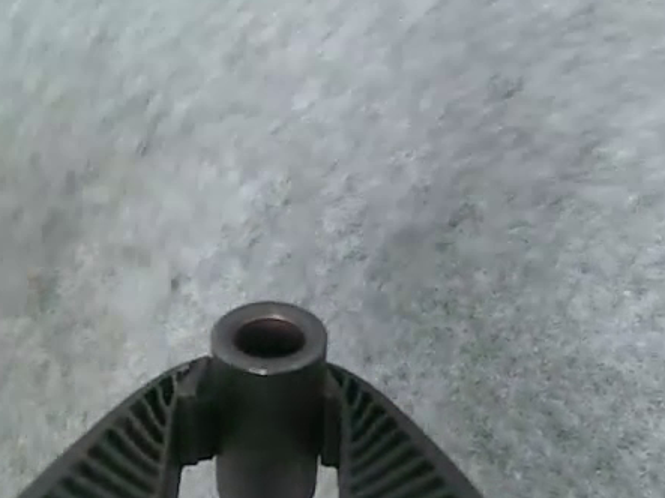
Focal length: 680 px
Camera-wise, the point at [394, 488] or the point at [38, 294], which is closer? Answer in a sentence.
That's the point at [394, 488].
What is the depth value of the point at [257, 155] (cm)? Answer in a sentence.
The point at [257, 155] sits about 26.8 cm away.
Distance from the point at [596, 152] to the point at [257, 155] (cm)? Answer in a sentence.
It's about 12.1 cm.
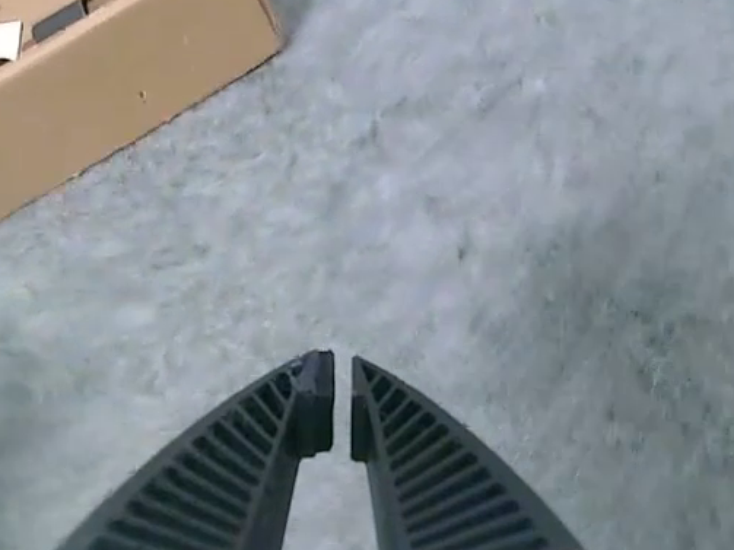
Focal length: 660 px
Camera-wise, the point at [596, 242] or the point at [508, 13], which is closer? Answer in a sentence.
That's the point at [596, 242].
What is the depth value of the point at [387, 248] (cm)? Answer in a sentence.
The point at [387, 248] sits about 26.8 cm away.
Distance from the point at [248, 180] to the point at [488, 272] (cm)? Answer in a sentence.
It's about 11.3 cm.
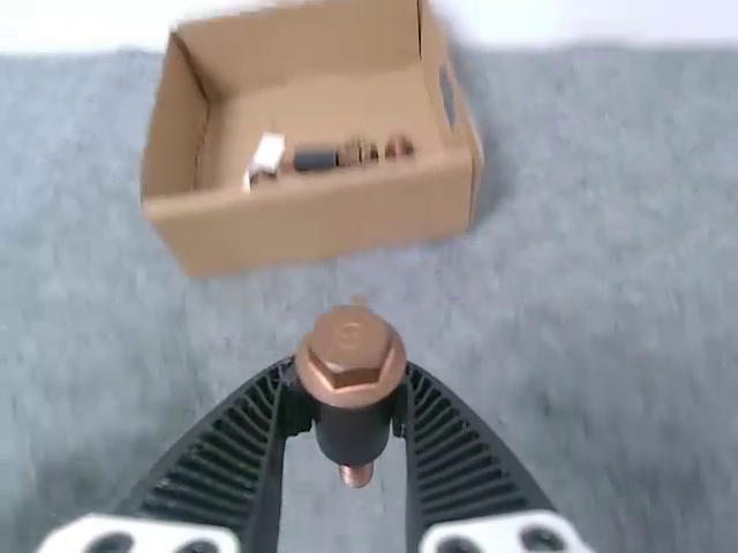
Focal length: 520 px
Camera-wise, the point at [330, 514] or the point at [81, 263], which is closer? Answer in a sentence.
That's the point at [330, 514].
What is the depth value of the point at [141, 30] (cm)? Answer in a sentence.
The point at [141, 30] sits about 45.7 cm away.
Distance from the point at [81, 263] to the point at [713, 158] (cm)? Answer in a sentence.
It's about 41.8 cm.
